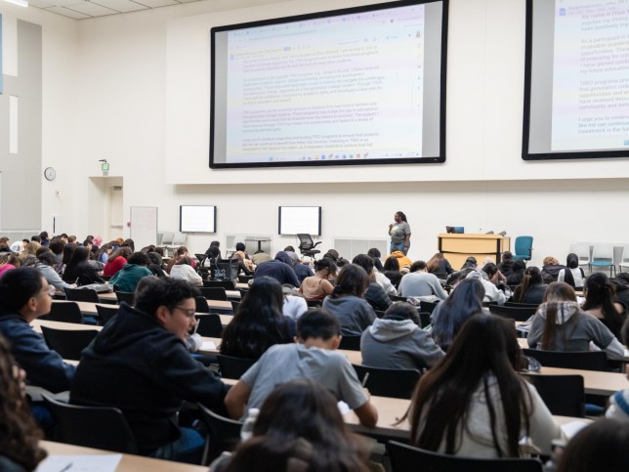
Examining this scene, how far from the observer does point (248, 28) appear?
50.2 ft

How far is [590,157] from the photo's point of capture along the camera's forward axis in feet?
38.9

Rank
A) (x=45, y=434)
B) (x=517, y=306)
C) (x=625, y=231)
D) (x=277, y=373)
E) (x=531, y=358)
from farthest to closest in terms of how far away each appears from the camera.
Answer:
(x=625, y=231)
(x=517, y=306)
(x=531, y=358)
(x=45, y=434)
(x=277, y=373)

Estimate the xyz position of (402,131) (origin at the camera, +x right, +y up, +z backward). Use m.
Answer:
(1.82, 2.15, -13.47)

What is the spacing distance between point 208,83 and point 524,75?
753 centimetres

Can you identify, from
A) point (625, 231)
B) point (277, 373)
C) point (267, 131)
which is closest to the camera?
point (277, 373)

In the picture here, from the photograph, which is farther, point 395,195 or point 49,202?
point 49,202

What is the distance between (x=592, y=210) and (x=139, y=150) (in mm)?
11257

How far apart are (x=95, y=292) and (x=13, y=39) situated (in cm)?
1262

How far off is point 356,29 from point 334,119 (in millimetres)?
1933

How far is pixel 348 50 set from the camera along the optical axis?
1405 cm

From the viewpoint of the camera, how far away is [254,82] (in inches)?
601

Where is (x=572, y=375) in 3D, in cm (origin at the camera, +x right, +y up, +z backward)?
(121, -65, -305)

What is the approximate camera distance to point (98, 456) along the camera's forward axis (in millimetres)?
2111

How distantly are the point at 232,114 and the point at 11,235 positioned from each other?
20.6 ft

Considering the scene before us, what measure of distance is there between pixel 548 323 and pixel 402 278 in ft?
10.5

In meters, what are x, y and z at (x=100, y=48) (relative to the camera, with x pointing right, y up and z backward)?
(-5.85, 5.12, -18.01)

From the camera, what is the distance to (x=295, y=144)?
14843 millimetres

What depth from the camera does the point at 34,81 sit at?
16967 mm

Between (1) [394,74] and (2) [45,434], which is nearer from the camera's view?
(2) [45,434]

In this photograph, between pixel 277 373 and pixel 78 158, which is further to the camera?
pixel 78 158

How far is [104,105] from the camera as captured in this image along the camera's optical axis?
1795 cm

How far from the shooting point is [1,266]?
6839 mm
